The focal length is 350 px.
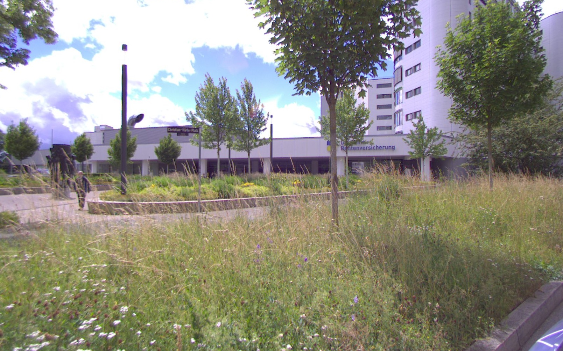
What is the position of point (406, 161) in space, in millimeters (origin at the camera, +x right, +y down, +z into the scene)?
(15206, -1634, 42989)

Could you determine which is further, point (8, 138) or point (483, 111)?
point (8, 138)

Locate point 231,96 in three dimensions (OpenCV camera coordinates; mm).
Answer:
(-2981, -4488, 20421)

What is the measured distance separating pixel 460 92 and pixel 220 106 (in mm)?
12923

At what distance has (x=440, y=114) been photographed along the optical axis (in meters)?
46.2

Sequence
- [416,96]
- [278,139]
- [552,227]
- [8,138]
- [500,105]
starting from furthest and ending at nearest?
1. [416,96]
2. [278,139]
3. [8,138]
4. [500,105]
5. [552,227]

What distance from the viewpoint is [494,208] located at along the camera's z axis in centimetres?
695

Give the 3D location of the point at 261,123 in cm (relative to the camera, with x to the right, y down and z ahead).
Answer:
(-137, -337, 2309)

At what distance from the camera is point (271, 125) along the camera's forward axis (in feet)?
100

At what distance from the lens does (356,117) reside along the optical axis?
2127cm

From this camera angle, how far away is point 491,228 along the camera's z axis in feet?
21.0

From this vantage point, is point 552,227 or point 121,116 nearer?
point 552,227

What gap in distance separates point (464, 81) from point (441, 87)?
89cm

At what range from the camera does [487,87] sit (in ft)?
35.5

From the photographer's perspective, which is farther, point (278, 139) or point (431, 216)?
point (278, 139)

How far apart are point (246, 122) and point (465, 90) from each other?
14555 mm

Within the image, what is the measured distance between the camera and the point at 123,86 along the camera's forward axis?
13.3 m

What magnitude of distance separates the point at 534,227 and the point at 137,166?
57883mm

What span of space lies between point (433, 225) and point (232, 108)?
18.0 meters

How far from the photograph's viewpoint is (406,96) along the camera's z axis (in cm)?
5314

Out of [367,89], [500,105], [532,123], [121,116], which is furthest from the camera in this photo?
[532,123]

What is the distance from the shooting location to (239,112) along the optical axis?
20.8m

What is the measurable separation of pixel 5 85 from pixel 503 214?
1480 centimetres
